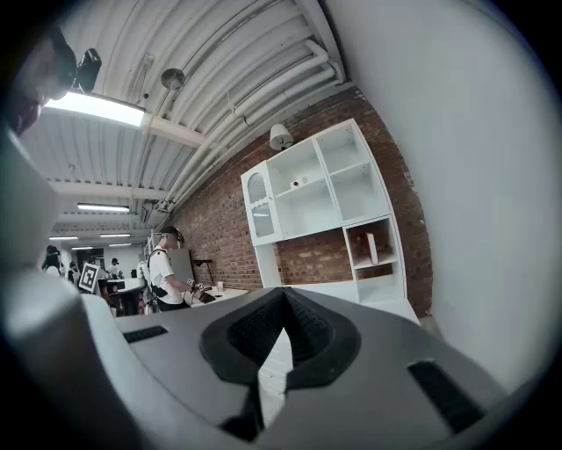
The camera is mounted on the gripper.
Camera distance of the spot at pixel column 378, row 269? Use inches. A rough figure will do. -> ~35 inches.
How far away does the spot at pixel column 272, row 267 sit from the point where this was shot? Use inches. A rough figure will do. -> ~47 inches.
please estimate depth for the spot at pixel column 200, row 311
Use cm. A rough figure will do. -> ~6 centimetres.
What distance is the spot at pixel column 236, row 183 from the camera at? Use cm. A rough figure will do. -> ~169 centimetres.
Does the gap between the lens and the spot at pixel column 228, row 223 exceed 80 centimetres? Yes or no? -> Yes.
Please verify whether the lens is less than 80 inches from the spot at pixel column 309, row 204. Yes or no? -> Yes.
